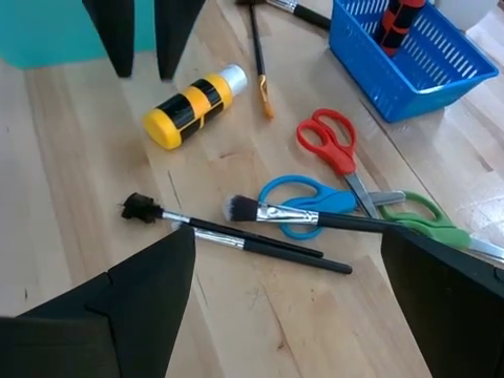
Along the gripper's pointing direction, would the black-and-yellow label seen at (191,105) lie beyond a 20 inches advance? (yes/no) no
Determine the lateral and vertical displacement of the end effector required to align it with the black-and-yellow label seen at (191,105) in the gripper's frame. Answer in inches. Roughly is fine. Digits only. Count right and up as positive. [-3, 1]
